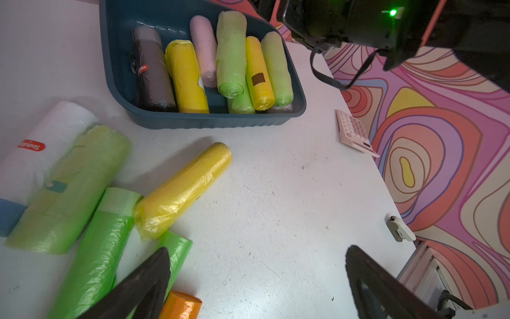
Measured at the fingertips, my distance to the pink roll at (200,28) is 406 mm.
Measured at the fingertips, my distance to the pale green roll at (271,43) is 396 mm.
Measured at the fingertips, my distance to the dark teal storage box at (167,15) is 432 mm.
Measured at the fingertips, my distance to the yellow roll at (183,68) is 315 mm.
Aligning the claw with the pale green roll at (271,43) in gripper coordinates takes 34 mm right and 117 mm up.
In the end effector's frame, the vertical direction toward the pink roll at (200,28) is up.
